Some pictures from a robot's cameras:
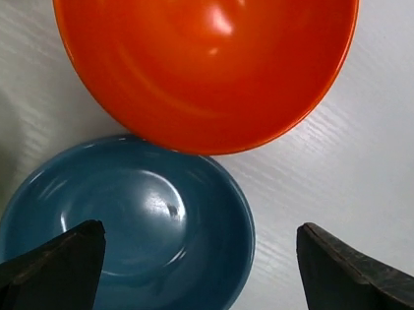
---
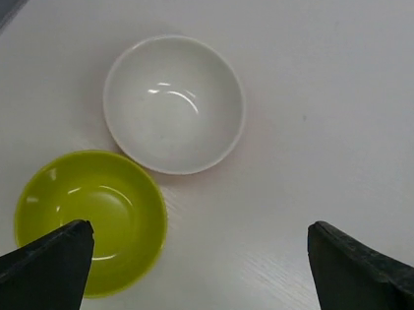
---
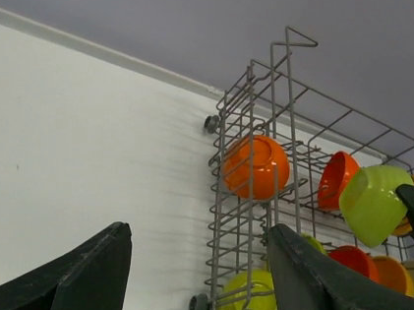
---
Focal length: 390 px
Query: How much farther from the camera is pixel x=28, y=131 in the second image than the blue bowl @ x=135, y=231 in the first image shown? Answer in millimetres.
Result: 131 mm
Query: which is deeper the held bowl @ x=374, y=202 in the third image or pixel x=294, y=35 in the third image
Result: Pixel x=294, y=35 in the third image
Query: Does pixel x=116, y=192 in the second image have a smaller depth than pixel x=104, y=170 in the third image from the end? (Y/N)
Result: N
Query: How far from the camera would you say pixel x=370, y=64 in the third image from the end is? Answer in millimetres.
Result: 222 mm
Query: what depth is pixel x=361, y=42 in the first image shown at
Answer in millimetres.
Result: 217 mm
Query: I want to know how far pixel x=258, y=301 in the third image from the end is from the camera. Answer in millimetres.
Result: 249 mm
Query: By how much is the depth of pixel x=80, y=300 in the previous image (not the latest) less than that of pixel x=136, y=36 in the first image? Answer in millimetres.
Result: 32 mm
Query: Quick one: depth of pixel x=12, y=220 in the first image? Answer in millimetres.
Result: 163 mm
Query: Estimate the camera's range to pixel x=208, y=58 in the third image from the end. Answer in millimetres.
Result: 181 mm
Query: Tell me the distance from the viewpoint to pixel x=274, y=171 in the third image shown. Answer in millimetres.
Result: 598 mm
